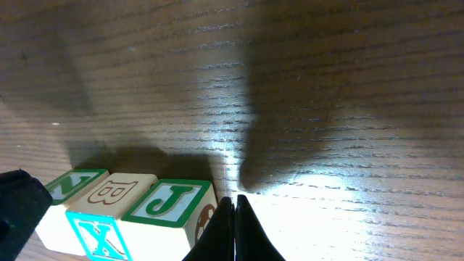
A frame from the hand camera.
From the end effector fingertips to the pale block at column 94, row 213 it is 54 mm.
